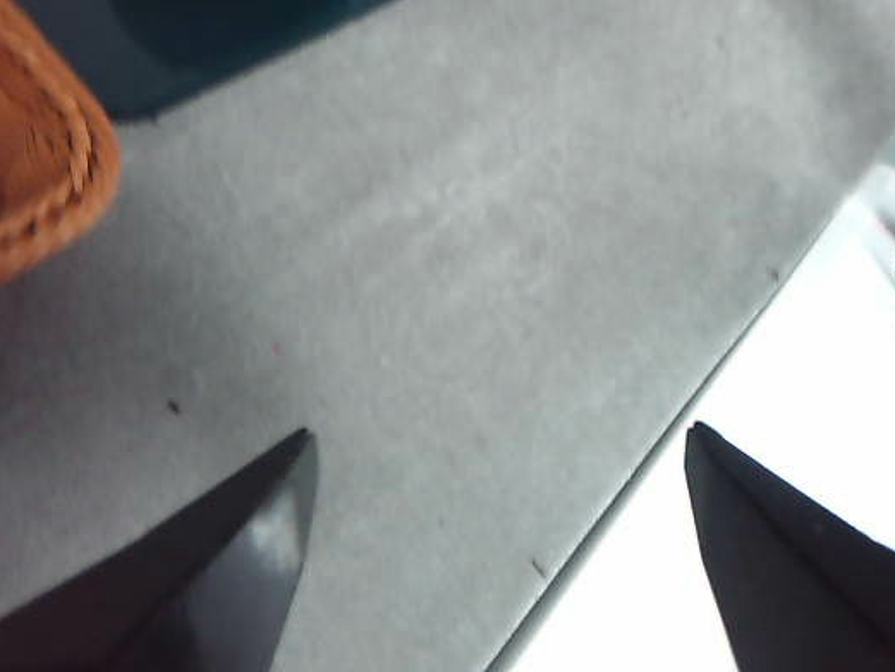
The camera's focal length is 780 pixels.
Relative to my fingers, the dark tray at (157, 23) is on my left.
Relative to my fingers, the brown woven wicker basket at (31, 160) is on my left.
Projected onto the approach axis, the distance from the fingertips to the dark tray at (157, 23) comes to 26.0 centimetres.
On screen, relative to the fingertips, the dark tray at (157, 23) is higher.
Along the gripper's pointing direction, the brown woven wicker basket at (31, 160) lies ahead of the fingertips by 15.9 centimetres.
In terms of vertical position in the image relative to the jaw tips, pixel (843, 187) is further up.
